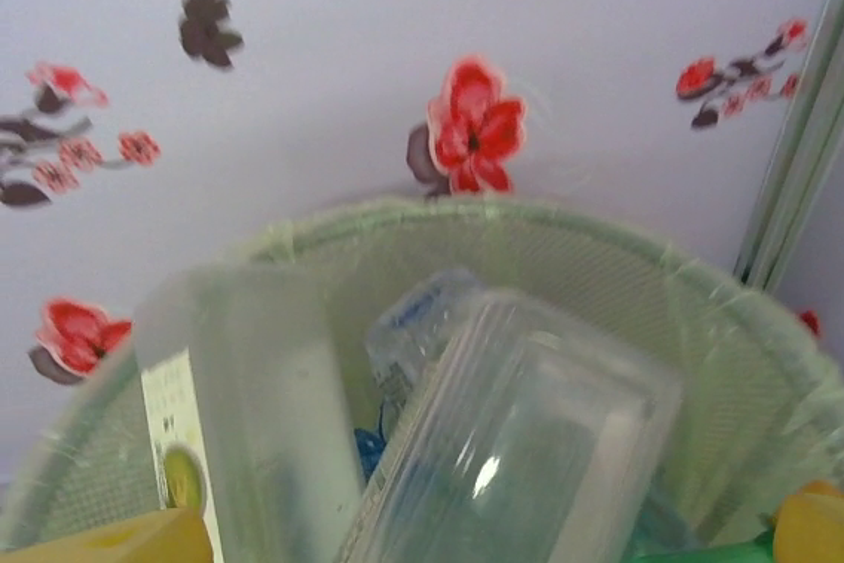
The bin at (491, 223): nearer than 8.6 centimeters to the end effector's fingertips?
nope
